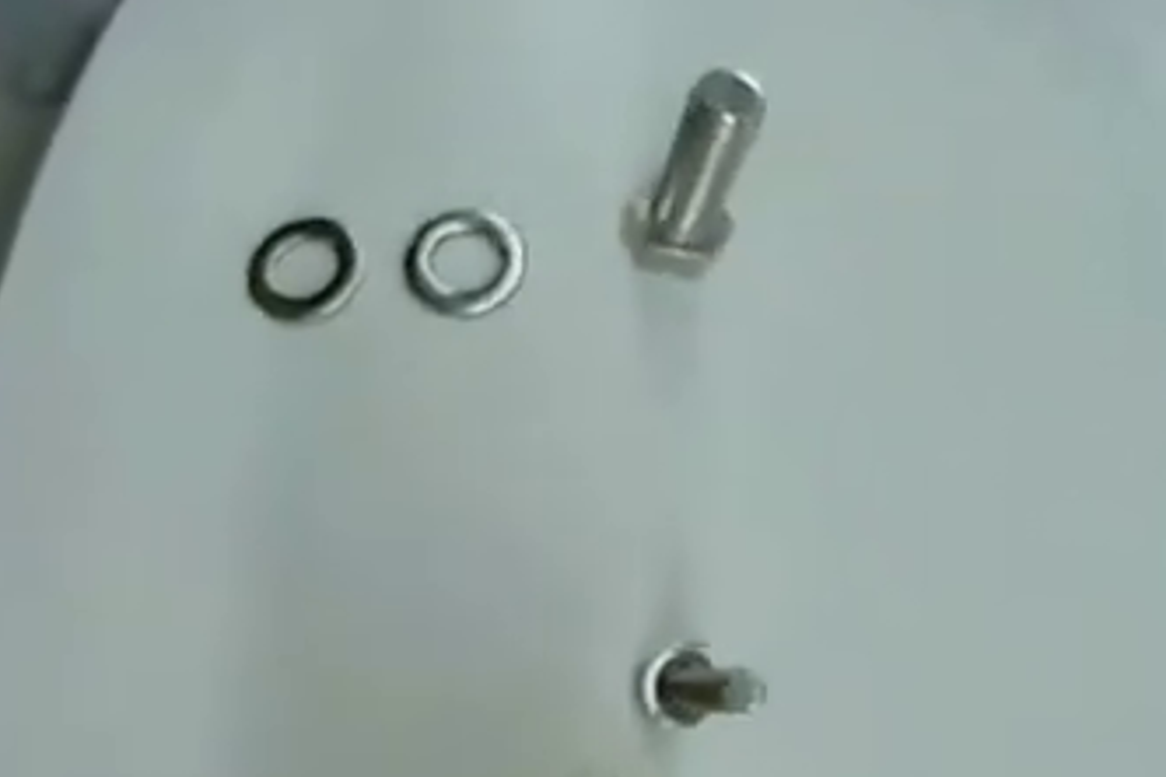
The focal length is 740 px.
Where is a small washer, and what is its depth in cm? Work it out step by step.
Position in the image: (460, 225)
Opposite edges: (407, 264), (523, 264)
Apparent span = 523 − 407 = 116 px
True span ≈ 3.4 cm
Distance = focal length × true span / apparent span = 740 × 3.4 / 116 = 21.7 cm
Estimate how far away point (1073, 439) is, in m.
0.218
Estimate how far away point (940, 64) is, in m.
0.255
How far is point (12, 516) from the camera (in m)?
0.180
